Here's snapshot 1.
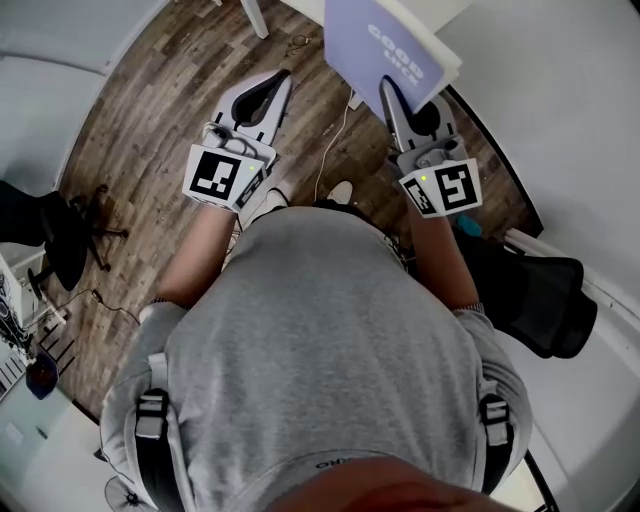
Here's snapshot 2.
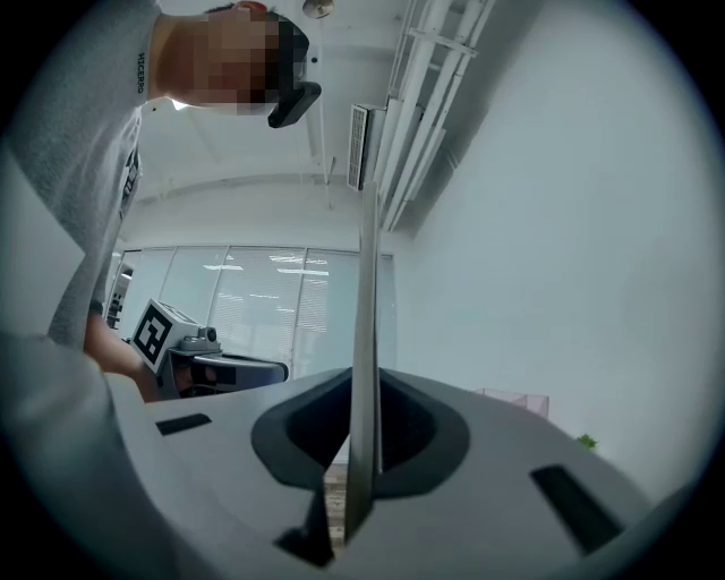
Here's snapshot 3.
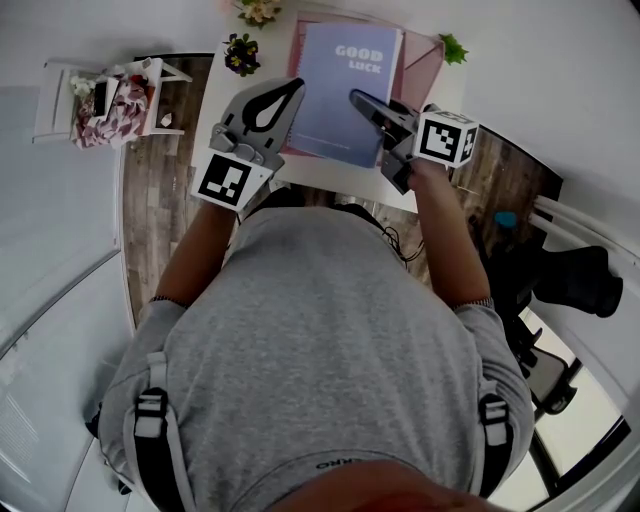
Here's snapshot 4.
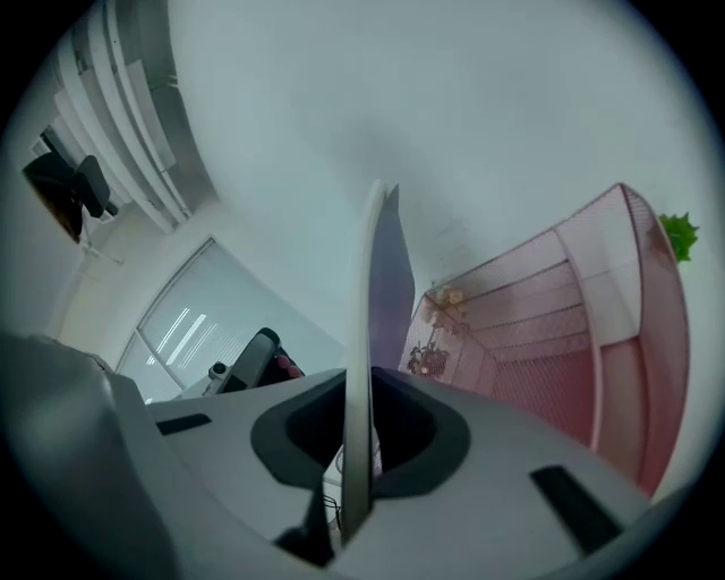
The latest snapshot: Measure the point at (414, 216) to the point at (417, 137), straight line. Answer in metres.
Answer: 0.19 m
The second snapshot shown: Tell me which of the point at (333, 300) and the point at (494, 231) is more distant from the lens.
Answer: the point at (333, 300)
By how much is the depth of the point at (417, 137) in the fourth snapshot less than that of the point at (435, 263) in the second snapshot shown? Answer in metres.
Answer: 1.30 m
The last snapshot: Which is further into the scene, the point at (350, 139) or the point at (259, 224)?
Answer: the point at (259, 224)
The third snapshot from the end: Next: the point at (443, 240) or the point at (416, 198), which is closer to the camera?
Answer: the point at (443, 240)
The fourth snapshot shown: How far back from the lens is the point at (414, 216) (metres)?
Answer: 0.42 m
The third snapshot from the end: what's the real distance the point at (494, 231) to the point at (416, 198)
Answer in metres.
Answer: 1.56 m
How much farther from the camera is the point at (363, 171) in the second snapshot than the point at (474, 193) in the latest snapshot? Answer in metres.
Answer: 1.27 m
